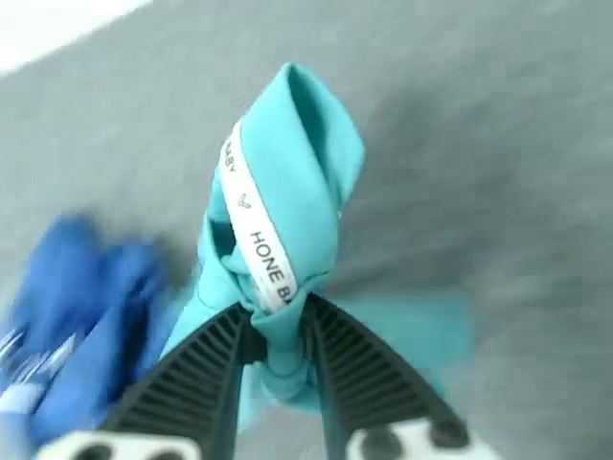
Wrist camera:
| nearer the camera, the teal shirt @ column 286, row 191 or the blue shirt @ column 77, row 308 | teal shirt |
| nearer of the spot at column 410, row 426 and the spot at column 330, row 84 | spot at column 410, row 426 |
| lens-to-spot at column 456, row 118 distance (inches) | 11.7 |
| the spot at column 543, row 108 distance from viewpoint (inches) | 11.1 |
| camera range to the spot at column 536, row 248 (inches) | 10.6 |
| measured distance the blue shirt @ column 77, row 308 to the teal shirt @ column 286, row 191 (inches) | 10.3 |
